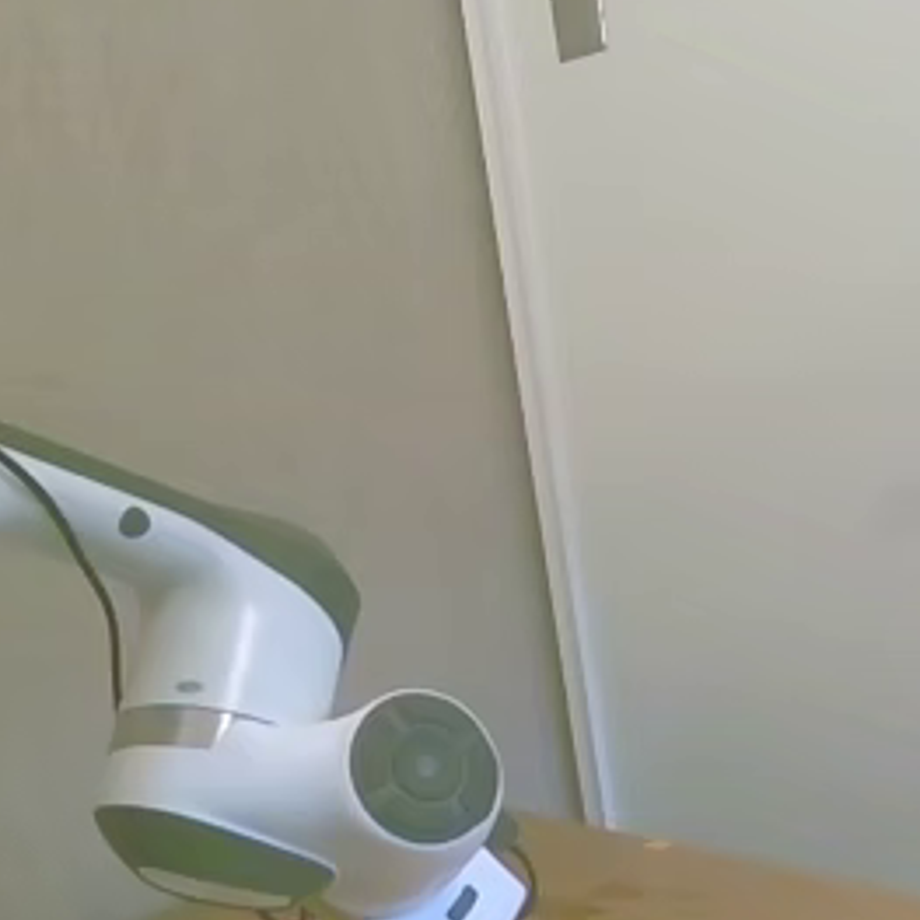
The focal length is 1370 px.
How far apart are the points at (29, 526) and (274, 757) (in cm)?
13.9
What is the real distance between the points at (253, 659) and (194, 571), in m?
0.049
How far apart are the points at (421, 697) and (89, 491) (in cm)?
16.4
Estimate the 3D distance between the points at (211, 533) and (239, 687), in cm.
7.3
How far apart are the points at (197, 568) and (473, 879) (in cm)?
22.6
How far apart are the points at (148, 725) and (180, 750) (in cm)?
2.1
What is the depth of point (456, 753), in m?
0.608
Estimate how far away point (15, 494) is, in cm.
54.7
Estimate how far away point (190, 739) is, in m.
0.601
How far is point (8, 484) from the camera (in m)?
0.542
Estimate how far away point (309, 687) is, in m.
0.640
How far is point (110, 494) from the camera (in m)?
0.585
